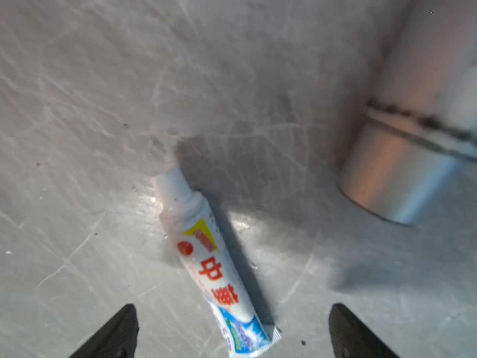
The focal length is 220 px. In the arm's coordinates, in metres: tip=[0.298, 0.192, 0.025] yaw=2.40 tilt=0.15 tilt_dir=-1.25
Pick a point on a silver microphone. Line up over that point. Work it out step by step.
Silver microphone: at (422, 131)
Where the gripper would land: (235, 312)
Gap right in the image ~ 0.045 m
Gap up in the image ~ 0.074 m
Image right, in the arm's axes = (cos(yaw), sin(yaw)) = (cos(2.40), sin(2.40)) = (-0.737, 0.675)
Image up, in the arm's axes = (-sin(yaw), cos(yaw)) = (-0.675, -0.737)
Move = gap right * image right + gap up * image up = 0.045 * (-0.737, 0.675) + 0.074 * (-0.675, -0.737) = (-0.083, -0.024) m
New position = tip + move = (0.298, 0.192) + (-0.083, -0.024) = (0.215, 0.168) m
Distance to move = sqrt((-0.083)**2 + (-0.024)**2) = 0.086 m
Lined up before the move (within 0.02 m)? 0.086 >= 0.02, so no
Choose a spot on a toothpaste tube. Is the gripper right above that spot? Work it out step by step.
Toothpaste tube: at (214, 266)
Where the gripper would land: (235, 312)
Gap right in the image ~ -0.008 m
Gap up in the image ~ 0.022 m
Image right, in the arm's axes = (cos(yaw), sin(yaw)) = (cos(2.40), sin(2.40)) = (-0.737, 0.675)
Image up, in the arm's axes = (-sin(yaw), cos(yaw)) = (-0.675, -0.737)
Move = gap right * image right + gap up * image up = -0.008 * (-0.737, 0.675) + 0.022 * (-0.675, -0.737) = (-0.009, -0.022) m
New position = tip + move = (0.298, 0.192) + (-0.009, -0.022) = (0.289, 0.170) m
Distance to move = sqrt((-0.009)**2 + (-0.022)**2) = 0.024 m
Lined up (within 0.02 m)? 0.024 >= 0.02, so no
